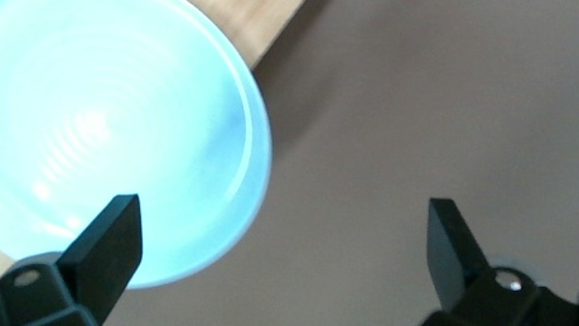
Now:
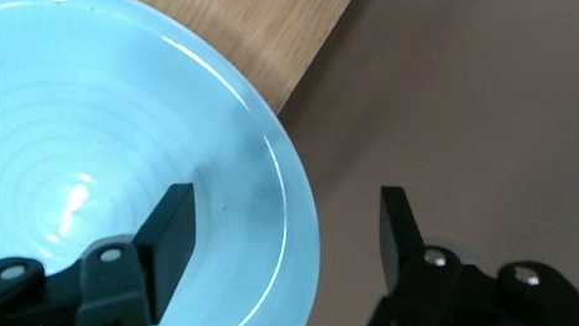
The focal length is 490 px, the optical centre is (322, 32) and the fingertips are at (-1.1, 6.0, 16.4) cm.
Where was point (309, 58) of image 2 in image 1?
[274, 35]
